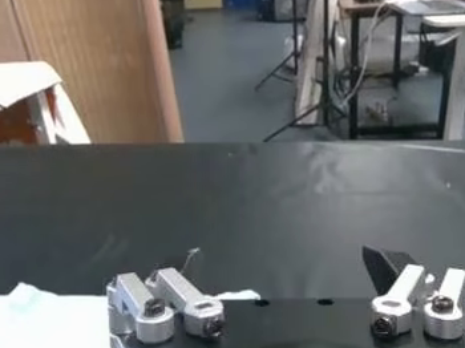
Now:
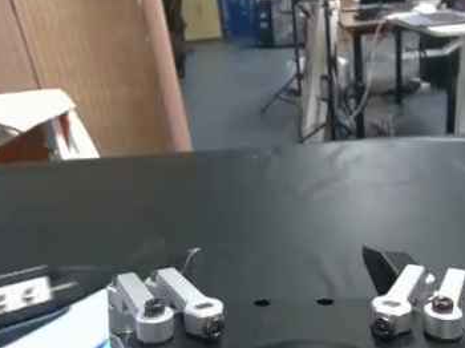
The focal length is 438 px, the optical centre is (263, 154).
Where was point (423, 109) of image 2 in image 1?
[418, 94]
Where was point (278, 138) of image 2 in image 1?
[271, 117]
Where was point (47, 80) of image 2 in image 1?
[36, 48]
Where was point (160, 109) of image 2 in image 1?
[151, 83]
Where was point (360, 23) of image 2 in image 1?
[360, 5]
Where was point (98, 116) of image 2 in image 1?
[88, 88]
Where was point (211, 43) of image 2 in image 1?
[211, 13]
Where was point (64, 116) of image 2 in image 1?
[50, 90]
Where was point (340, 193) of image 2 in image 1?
[309, 200]
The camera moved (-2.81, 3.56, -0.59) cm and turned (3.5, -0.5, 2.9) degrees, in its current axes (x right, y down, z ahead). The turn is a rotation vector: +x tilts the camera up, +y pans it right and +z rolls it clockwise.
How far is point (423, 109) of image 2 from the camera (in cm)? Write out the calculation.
Same point in image 1: (418, 94)
Lens distortion: small
With the camera's turn undone = (418, 94) rotated by (-3.5, 0.5, -2.9) degrees = (419, 113)
Shift in x = 419 - 423 = -4 px, too small to triangulate
Depth by eye ≈ 318.4 cm
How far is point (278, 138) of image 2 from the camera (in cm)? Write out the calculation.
Same point in image 1: (271, 117)
Lens distortion: small
With the camera's turn undone = (271, 117) rotated by (-3.5, 0.5, -2.9) degrees = (274, 143)
Shift in y = 143 - 138 = 5 px, too small to triangulate
Depth by eye ≈ 297.7 cm
